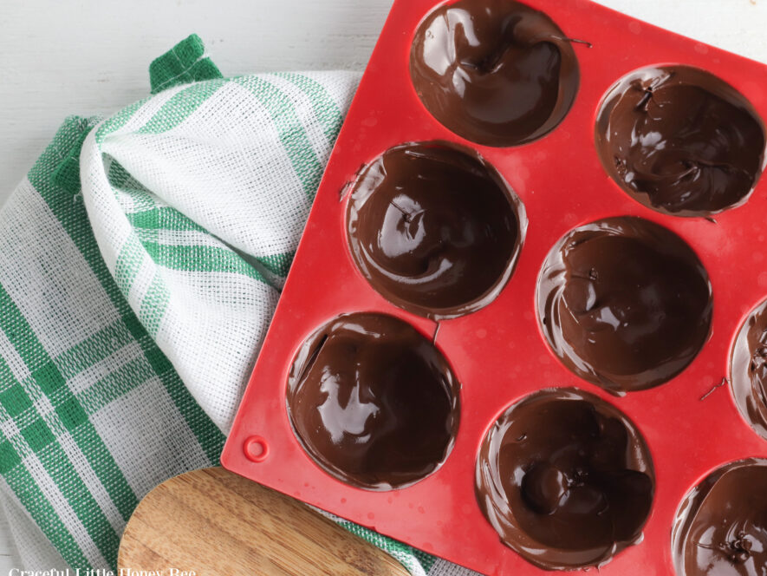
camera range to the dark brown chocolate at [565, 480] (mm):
279
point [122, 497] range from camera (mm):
284
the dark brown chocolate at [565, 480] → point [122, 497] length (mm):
129
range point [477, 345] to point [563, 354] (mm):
25
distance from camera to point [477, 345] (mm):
270
